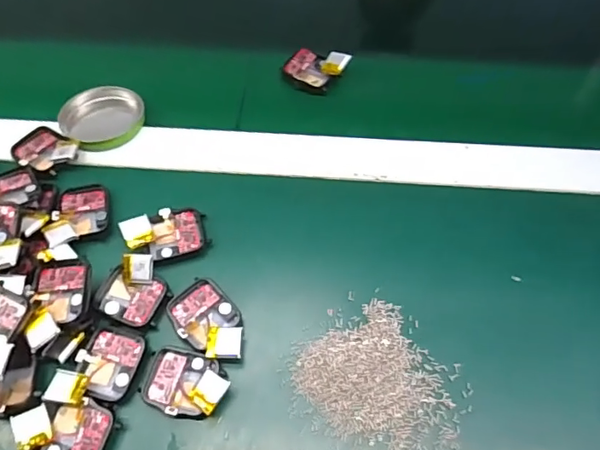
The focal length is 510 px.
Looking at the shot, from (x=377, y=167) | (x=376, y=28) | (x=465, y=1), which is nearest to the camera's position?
(x=377, y=167)

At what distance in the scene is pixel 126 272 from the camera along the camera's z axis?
343 millimetres

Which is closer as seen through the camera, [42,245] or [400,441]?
[400,441]

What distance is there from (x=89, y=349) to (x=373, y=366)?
0.179 meters

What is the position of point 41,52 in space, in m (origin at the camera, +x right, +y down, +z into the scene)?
(-0.252, -0.168, 0.500)

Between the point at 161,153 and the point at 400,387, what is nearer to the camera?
the point at 400,387

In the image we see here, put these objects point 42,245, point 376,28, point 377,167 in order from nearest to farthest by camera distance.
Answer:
point 42,245
point 377,167
point 376,28

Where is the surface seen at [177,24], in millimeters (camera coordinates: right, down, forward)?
(-331, -543, 1388)

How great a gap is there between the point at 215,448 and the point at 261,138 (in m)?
0.227

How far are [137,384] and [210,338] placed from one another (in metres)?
0.052

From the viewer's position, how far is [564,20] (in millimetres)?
906

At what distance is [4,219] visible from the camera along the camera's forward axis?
33.5 centimetres

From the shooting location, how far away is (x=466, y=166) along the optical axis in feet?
1.299

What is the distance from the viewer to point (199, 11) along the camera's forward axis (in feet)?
4.419

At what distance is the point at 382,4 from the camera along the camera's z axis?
1.148 meters

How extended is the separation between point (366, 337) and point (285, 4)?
3.676 ft

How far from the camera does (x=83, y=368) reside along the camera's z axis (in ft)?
1.055

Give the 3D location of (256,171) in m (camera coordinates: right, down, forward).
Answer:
(-0.034, -0.042, 0.402)

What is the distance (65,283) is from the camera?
325 millimetres

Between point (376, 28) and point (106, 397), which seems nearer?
point (106, 397)

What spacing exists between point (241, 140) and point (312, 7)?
0.953m

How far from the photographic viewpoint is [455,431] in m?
0.306

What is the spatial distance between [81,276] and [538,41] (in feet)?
3.109
